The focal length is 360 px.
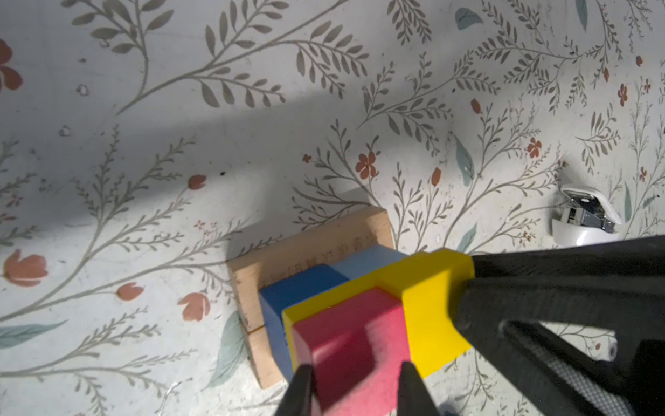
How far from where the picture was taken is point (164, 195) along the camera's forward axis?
0.474 ft

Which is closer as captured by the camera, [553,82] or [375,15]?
[375,15]

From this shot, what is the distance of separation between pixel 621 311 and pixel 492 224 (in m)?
0.146

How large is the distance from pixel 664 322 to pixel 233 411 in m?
0.159

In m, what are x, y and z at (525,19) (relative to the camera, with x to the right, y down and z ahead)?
(0.128, -0.117, 0.225)

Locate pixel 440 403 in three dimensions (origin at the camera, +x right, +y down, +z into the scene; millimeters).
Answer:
(67, 111, 228)

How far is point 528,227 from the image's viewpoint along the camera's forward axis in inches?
9.84

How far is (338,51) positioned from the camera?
0.169 meters

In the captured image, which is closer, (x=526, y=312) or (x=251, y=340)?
(x=526, y=312)

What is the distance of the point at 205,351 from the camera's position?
160 mm

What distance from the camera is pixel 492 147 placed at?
22.4cm

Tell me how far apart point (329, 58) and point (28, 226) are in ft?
0.421

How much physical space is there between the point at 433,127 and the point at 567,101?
0.133 metres

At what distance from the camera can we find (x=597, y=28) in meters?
0.263

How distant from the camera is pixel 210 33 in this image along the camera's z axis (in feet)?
0.470

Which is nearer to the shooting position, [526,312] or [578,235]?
[526,312]

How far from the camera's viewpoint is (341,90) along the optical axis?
0.172 meters

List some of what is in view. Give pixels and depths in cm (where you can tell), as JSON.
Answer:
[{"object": "pink cube", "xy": [343, 346], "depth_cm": 9.9}, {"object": "dark blue cube", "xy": [299, 293]}]
